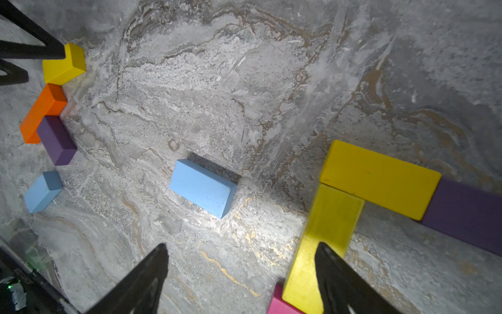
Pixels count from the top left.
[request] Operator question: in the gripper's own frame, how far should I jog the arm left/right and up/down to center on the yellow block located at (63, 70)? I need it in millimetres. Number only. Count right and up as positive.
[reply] -227, 77
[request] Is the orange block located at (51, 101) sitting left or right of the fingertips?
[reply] left
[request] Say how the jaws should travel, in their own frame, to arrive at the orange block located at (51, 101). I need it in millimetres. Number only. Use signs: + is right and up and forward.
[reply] -253, 42, 169
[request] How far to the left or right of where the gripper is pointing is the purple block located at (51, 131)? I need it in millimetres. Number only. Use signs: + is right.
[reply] -253
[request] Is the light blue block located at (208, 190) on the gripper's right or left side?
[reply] left
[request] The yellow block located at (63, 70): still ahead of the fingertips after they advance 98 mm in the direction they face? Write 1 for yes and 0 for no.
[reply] 1
